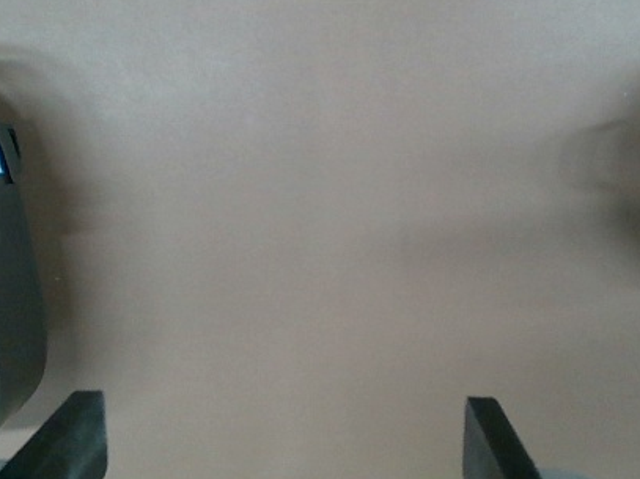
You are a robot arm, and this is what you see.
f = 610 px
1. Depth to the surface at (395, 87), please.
0.607 meters, roughly.
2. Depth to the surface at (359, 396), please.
0.684 meters, roughly.
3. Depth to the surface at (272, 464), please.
0.705 meters, roughly.
